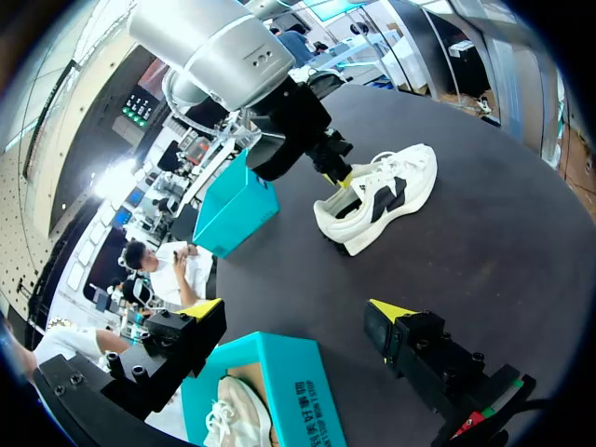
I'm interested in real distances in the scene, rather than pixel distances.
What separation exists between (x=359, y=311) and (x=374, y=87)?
36.06 inches

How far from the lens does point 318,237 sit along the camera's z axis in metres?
0.463

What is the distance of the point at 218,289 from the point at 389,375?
0.589m

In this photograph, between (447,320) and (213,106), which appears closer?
(447,320)

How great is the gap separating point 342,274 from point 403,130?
16.96 inches

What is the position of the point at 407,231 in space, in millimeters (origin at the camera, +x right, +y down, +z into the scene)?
(206, 6, 324)

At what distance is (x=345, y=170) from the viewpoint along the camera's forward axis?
27.2cm

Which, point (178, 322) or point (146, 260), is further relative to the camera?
point (146, 260)

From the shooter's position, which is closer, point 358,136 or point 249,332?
point 249,332

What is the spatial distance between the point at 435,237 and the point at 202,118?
5763 millimetres

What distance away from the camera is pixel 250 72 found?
130 millimetres

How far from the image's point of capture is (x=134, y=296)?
269.0 centimetres

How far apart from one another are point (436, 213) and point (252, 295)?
1.561 feet

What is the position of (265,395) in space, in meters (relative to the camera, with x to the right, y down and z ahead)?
(-0.063, 0.351, 0.300)

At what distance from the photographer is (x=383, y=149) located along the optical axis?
0.467m

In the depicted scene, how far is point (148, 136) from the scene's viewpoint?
454.2cm

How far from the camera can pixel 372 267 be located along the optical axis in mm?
336

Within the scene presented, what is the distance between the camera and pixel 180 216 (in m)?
1.898

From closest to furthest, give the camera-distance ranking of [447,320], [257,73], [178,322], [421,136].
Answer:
[178,322] → [257,73] → [447,320] → [421,136]

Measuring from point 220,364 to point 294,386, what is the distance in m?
0.255

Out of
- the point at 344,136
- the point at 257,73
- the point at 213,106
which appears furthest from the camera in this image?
the point at 213,106

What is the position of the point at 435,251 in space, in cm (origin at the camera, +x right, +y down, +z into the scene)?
(23.4, 4.0, 27.0)

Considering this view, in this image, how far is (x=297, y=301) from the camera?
1.327 feet
